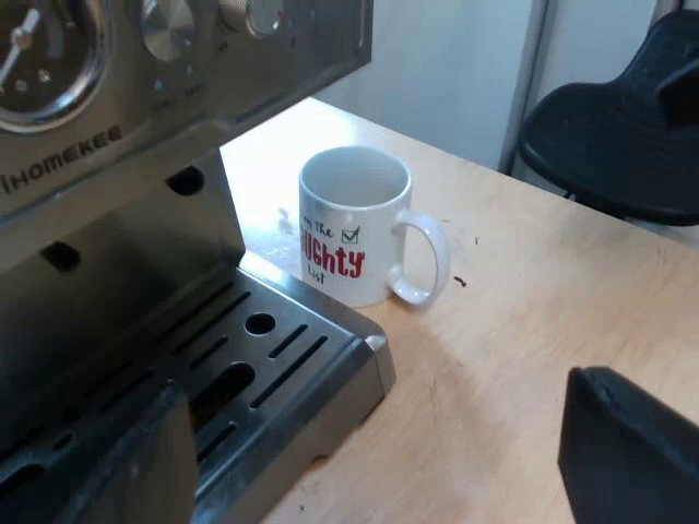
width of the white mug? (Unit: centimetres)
About 10.0cm.
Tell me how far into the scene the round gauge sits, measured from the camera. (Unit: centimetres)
About 17.3cm.
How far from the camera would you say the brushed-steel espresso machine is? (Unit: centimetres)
About 37.5cm.
